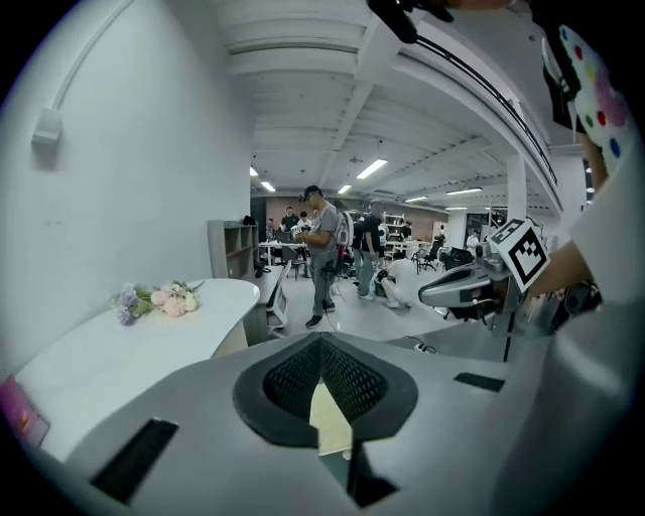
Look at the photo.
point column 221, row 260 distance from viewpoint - 104.3cm.
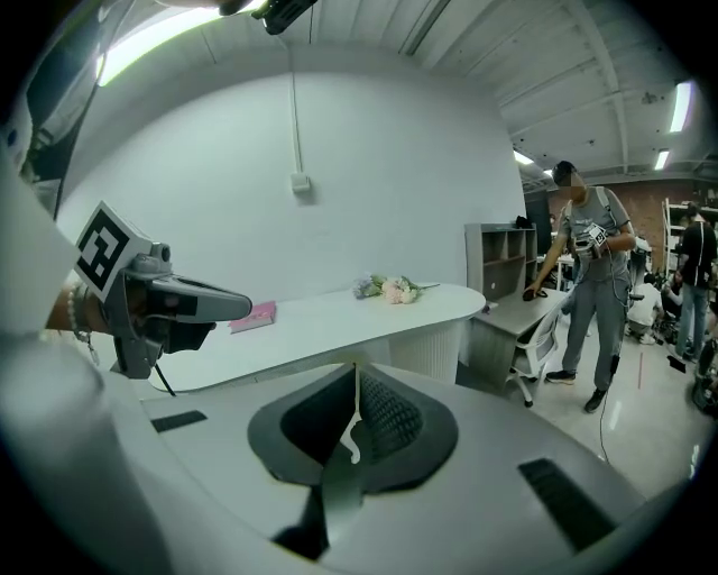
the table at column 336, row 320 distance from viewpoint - 50.0cm.
